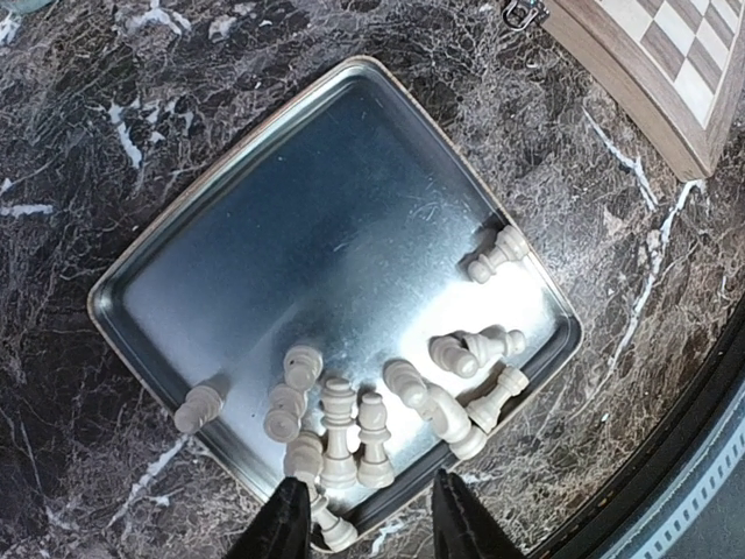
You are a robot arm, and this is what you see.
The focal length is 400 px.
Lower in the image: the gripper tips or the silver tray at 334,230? the gripper tips
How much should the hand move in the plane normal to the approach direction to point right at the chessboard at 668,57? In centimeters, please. right: 17.3 cm / up: 14.0 cm
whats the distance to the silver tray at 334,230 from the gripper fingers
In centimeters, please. approx 10.9 cm
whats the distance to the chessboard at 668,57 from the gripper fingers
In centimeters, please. approx 26.0 cm
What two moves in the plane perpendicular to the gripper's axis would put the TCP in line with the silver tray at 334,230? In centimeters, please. left: 1.5 cm / up: 3.8 cm
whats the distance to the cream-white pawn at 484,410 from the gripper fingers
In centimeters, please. approx 8.9 cm
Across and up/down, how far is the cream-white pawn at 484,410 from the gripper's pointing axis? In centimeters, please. right: 5.1 cm / down: 3.2 cm
